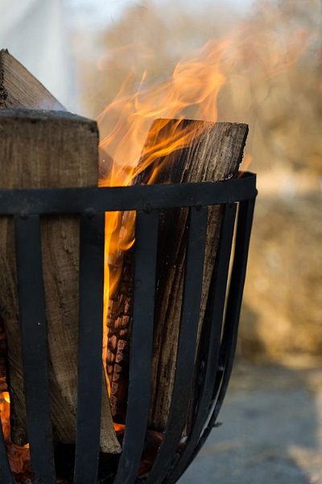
viewer distance to the split log near (x=178, y=168) (millimeters): 899
depth to the flame near (x=171, y=102) (millimeters): 991
camera depth of the point at (x=220, y=160) (millimeters): 876
camera range to the point at (x=183, y=99) (millimeters): 979
range to the point at (x=59, y=359) (millimeters): 811
direct distance the flame near (x=171, y=102)–the split log near (x=178, y=168) (millimeters): 122
range to the point at (x=117, y=233) (millimeters): 905
